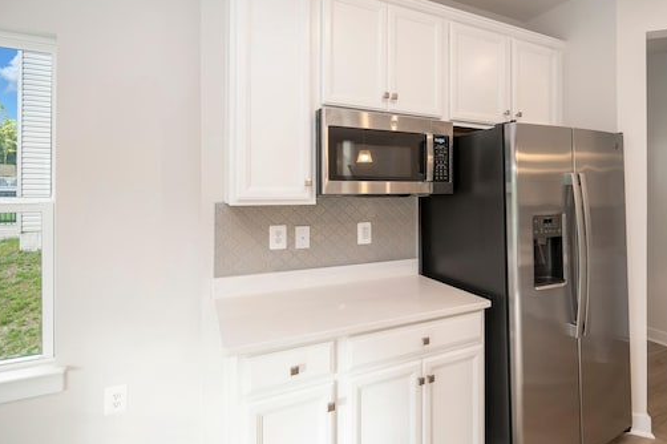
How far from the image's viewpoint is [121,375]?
1.83 meters

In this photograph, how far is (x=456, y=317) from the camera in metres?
1.65

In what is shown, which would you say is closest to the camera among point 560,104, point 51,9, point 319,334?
point 319,334

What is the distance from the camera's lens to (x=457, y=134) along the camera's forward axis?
2.04 m

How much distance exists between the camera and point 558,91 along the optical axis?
2313 millimetres

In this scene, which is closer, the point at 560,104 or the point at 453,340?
the point at 453,340

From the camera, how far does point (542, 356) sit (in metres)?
1.67

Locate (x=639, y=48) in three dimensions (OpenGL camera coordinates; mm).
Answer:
(1853, 1046, -2028)

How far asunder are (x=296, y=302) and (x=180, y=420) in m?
0.87

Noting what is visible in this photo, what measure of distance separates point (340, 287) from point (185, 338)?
0.82m

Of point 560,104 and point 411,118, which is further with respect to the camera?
point 560,104

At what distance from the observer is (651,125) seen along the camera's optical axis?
318cm

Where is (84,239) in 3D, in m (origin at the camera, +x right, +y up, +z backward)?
(-1.12, -0.08, -1.78)

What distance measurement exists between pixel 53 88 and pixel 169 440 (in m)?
1.76

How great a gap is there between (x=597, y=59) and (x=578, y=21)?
33 cm

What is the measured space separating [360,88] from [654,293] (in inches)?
140

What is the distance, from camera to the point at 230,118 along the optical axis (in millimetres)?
1621

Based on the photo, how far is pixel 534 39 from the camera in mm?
2207

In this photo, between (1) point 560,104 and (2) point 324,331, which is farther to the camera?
(1) point 560,104

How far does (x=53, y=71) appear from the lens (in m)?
1.78

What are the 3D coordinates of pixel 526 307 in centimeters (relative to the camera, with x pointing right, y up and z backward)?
(92, -41, -165)

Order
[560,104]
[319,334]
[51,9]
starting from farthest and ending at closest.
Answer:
1. [560,104]
2. [51,9]
3. [319,334]

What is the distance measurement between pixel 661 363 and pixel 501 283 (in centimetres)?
242
